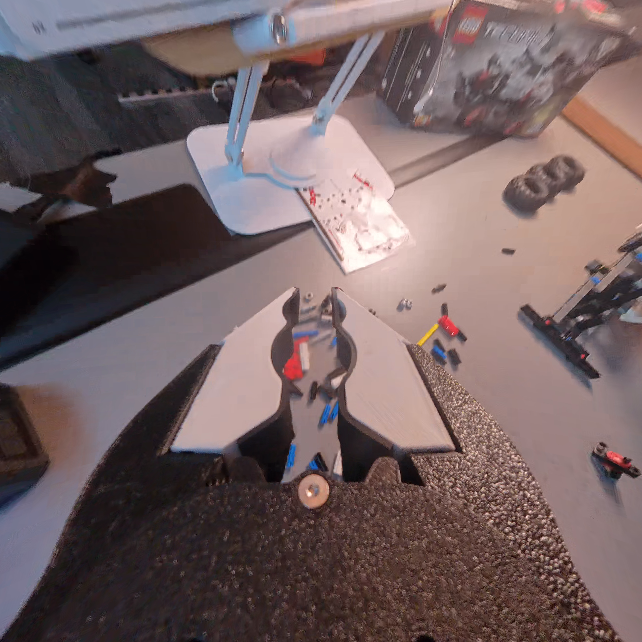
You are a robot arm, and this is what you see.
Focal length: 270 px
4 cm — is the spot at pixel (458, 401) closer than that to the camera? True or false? False
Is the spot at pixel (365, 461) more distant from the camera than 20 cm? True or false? False
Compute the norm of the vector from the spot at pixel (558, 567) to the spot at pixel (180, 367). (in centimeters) Roughly 23.7 cm.
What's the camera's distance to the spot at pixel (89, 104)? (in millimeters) It's about 1206 mm away.
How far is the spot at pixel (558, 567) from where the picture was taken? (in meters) I'd say 0.046 m.
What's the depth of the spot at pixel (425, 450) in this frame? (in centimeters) Its depth is about 6.4 cm.
